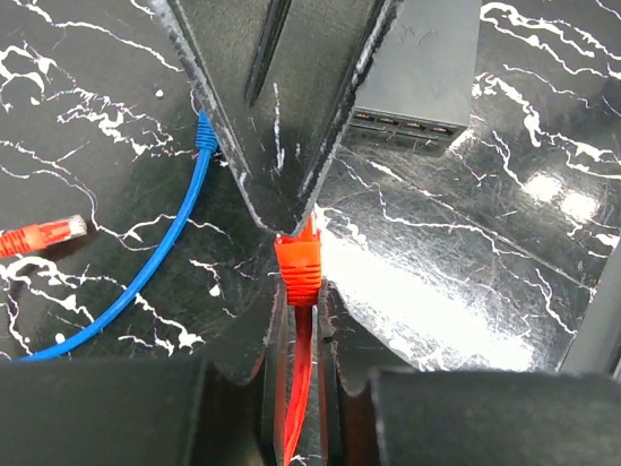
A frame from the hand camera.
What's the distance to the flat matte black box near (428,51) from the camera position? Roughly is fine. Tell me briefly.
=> I'd say 0.25 m.
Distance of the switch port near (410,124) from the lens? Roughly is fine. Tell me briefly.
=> Somewhere near 0.26 m.
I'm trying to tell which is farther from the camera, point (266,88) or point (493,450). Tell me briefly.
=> Point (266,88) is the more distant one.
